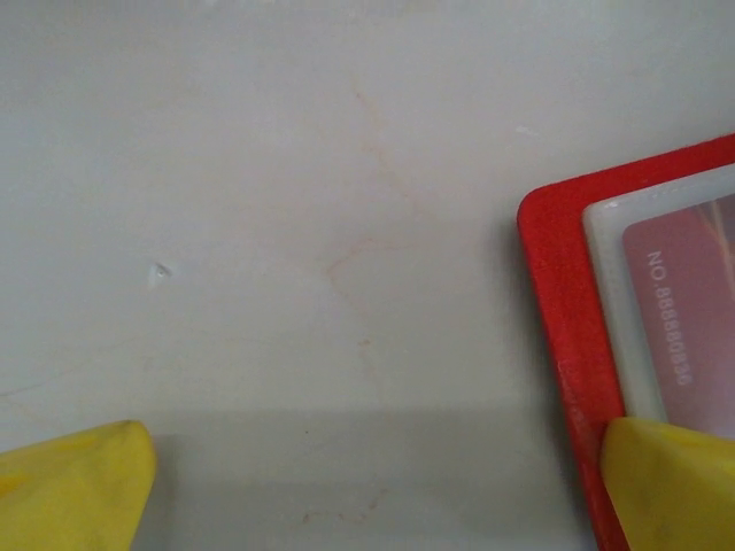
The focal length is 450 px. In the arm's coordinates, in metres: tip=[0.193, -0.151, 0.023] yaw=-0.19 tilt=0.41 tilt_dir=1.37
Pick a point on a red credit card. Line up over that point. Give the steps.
Red credit card: pixel (680, 253)
Where the gripper would land: (375, 424)
Error right in the image ≈ 0.062 m
Error up in the image ≈ 0.038 m
Image right, in the arm's axes = (cos(yaw), sin(yaw)) = (cos(-0.19), sin(-0.19)) = (0.982, -0.189)
Image up, in the arm's axes = (-sin(yaw), cos(yaw)) = (0.189, 0.982)
Move = error right · image right + error up · image up = 0.062 · (0.982, -0.189) + 0.038 · (0.189, 0.982) = (0.068, 0.026) m
Target = tip + move = (0.193, -0.151) + (0.068, 0.026) = (0.261, -0.125) m
Length of the move = √(0.068² + 0.026²) = 0.073 m
Lined up to begin with (within 0.02 m)? 0.073 ≥ 0.02, so no
